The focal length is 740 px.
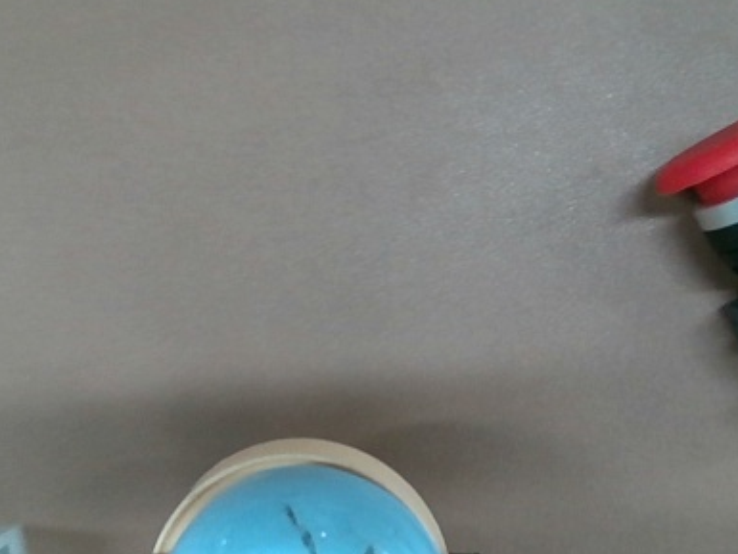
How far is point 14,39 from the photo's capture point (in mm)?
200

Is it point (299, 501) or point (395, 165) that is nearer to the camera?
point (299, 501)

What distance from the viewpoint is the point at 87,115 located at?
199 mm

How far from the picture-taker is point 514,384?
0.192 metres

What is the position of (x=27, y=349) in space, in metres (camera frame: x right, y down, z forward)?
(-0.094, 0.020, 0.200)

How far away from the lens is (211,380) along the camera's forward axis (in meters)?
0.197

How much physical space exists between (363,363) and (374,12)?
91 millimetres

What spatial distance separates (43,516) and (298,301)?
0.093 m

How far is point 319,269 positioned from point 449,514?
0.073 metres

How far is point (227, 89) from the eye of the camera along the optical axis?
19.7cm

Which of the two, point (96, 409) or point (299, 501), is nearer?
point (299, 501)

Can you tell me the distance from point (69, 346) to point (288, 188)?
0.241 feet

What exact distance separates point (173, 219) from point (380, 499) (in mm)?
98

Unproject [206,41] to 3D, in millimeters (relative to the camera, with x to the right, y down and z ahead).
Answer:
(-43, -62, 197)

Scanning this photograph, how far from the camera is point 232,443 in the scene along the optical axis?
196mm

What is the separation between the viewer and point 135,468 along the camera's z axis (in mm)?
198

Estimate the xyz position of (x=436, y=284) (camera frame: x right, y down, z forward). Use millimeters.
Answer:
(17, 2, 193)

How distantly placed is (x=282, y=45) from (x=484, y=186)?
2.52 inches

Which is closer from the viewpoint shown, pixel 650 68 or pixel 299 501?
pixel 299 501

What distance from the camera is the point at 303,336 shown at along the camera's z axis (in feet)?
0.641

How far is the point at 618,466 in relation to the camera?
0.190m
